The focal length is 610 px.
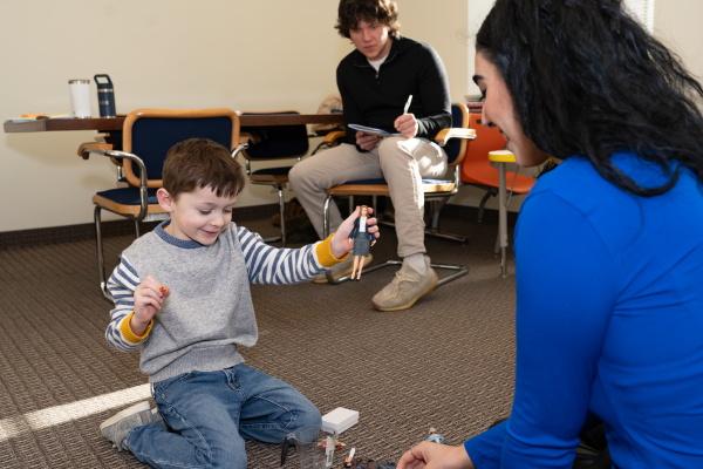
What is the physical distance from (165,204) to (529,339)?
96 centimetres

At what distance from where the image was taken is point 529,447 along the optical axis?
0.64m

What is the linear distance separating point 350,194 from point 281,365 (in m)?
1.01

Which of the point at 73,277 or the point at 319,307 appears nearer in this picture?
the point at 319,307

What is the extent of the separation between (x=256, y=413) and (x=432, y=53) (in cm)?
190

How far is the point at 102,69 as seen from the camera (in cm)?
391

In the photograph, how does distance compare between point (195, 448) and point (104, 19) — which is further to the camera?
point (104, 19)

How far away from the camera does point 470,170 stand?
337cm

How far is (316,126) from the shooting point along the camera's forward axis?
143 inches

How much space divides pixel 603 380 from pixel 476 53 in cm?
39

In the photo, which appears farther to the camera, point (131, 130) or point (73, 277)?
point (73, 277)

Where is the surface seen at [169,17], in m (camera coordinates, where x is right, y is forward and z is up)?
(-1.23, 4.12, 1.47)

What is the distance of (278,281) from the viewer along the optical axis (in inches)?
56.2

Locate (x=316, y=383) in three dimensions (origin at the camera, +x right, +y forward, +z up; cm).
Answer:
(-10, 169, -42)

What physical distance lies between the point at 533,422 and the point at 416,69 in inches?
90.1

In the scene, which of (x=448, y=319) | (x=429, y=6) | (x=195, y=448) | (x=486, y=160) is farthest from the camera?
(x=429, y=6)

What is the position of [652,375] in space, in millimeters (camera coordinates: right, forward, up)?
(293, 593, -137)

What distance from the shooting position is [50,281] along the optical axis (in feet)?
9.61

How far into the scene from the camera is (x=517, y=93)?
0.64 meters

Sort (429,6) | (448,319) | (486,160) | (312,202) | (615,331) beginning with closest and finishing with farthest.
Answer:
(615,331)
(448,319)
(312,202)
(486,160)
(429,6)

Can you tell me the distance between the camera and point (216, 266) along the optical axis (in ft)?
4.47

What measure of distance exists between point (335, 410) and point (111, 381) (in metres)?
0.71

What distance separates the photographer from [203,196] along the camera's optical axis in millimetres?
1279
